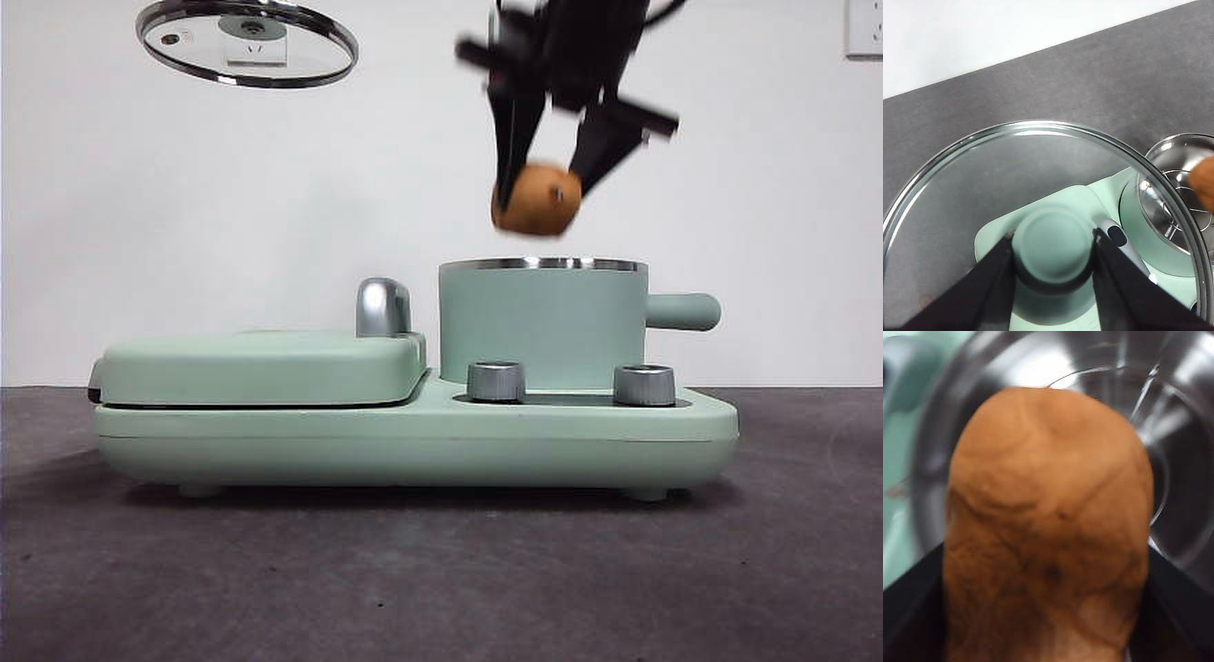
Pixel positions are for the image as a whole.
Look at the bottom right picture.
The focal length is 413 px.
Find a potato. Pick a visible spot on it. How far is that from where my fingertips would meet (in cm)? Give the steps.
Where the fingertips would meet: pixel (1039, 542), depth ≈ 12.3 cm
Potato: pixel (1047, 527), depth ≈ 7.8 cm
Ahead = object depth - fingertip depth = 7.8 - 12.3 = -4.5 cm
Right of the fingertips ≈ 0.1 cm
Down from the fingertips ≈ -1.4 cm
Total distance = sqrt(ahead^2 + right^2 + down^2) = sqrt((-4.5)^2 + 0.1^2 + (-1.4)^2) = 4.7 cm
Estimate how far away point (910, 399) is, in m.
0.20
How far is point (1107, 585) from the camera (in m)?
0.08
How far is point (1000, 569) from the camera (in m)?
0.08
